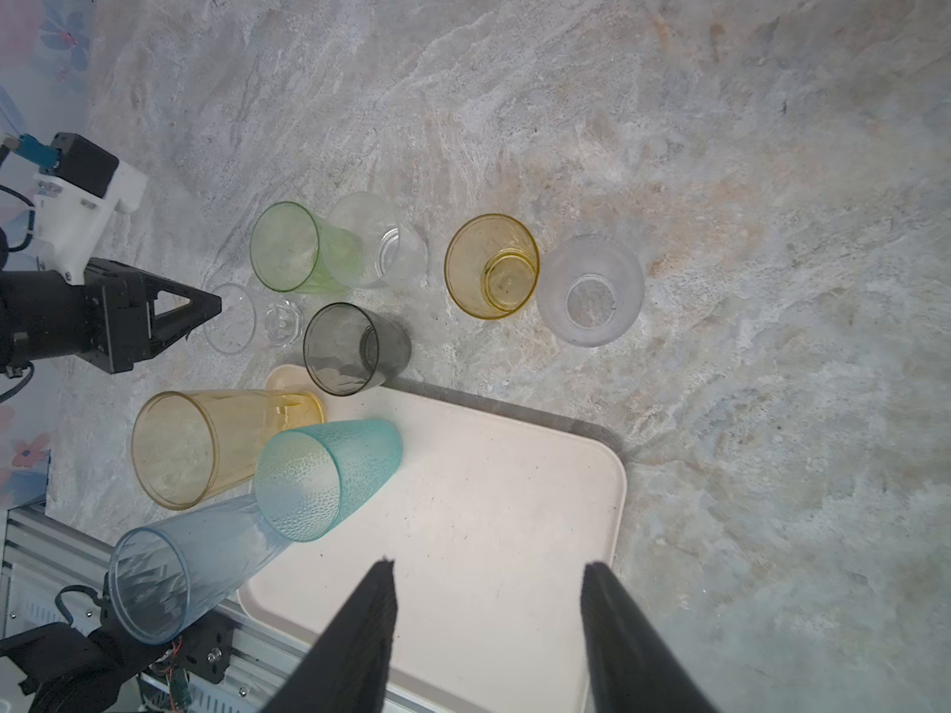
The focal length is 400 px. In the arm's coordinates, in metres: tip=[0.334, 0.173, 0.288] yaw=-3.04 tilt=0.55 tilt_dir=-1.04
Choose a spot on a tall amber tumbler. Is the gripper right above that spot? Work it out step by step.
Tall amber tumbler: pixel (200, 434)
Going straight down, the gripper lands at: (574, 428)
Offset right in the picture ~ -0.265 m
Offset up in the picture ~ 0.002 m
Picture right, in the arm's axes = (cos(yaw), sin(yaw)) = (cos(-3.04), sin(-3.04)) = (-0.995, -0.101)
Picture up, in the arm's axes = (-sin(yaw), cos(yaw)) = (0.101, -0.995)
Move = offset right * picture right + offset up * picture up = -0.265 * (-0.995, -0.101) + 0.002 * (0.101, -0.995) = (0.264, 0.025) m
Goal = tip + move = (0.334, 0.173) + (0.264, 0.025) = (0.598, 0.198) m
Distance to move = sqrt(0.264**2 + 0.025**2) = 0.265 m
Lined up (within 0.02 m)? 0.265 >= 0.02, so no
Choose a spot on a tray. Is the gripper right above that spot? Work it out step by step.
Tray: pixel (497, 508)
Going straight down, the gripper lands at: (574, 428)
Offset right in the picture ~ -0.072 m
Offset up in the picture ~ -0.074 m
Picture right, in the arm's axes = (cos(yaw), sin(yaw)) = (cos(-3.04), sin(-3.04)) = (-0.995, -0.101)
Picture up, in the arm's axes = (-sin(yaw), cos(yaw)) = (0.101, -0.995)
Move = offset right * picture right + offset up * picture up = -0.072 * (-0.995, -0.101) + (-0.074) * (0.101, -0.995) = (0.064, 0.081) m
Goal = tip + move = (0.334, 0.173) + (0.064, 0.081) = (0.398, 0.254) m
Distance to move = sqrt(0.064**2 + 0.081**2) = 0.103 m
Lined up (within 0.02 m)? 0.103 >= 0.02, so no
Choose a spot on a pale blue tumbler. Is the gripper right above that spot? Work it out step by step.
Pale blue tumbler: pixel (323, 469)
Going straight down, the gripper lands at: (574, 428)
Offset right in the picture ~ -0.175 m
Offset up in the picture ~ -0.020 m
Picture right, in the arm's axes = (cos(yaw), sin(yaw)) = (cos(-3.04), sin(-3.04)) = (-0.995, -0.101)
Picture up, in the arm's axes = (-sin(yaw), cos(yaw)) = (0.101, -0.995)
Move = offset right * picture right + offset up * picture up = -0.175 * (-0.995, -0.101) + (-0.020) * (0.101, -0.995) = (0.172, 0.038) m
Goal = tip + move = (0.334, 0.173) + (0.172, 0.038) = (0.506, 0.211) m
Distance to move = sqrt(0.172**2 + 0.038**2) = 0.176 m
Lined up (within 0.02 m)? 0.176 >= 0.02, so no
